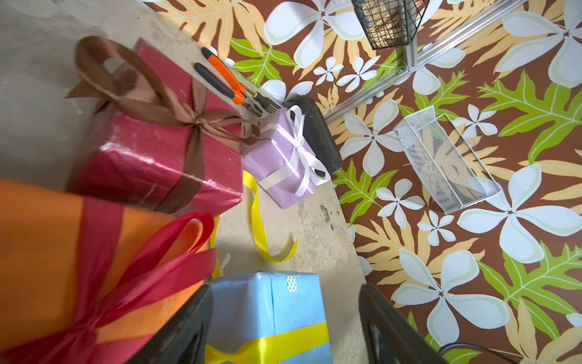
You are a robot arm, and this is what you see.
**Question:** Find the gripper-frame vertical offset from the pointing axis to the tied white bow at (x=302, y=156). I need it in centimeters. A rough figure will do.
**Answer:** 5 centimeters down

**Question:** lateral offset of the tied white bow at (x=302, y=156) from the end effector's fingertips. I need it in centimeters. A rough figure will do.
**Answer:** 2 centimeters to the right

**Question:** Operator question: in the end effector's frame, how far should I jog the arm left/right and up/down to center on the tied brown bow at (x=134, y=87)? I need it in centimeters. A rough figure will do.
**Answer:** 13 centimeters to the left / 8 centimeters up

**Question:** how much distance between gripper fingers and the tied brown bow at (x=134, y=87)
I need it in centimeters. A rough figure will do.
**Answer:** 19 centimeters

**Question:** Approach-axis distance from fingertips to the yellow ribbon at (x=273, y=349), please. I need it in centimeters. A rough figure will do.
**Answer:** 4 centimeters

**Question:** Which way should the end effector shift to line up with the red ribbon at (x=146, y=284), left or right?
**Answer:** left

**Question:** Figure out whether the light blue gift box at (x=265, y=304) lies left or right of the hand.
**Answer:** left

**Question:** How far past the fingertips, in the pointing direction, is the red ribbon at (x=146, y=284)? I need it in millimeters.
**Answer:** 14 millimeters

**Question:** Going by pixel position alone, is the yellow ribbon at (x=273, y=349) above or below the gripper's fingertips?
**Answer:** below

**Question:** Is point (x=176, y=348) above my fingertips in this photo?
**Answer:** no

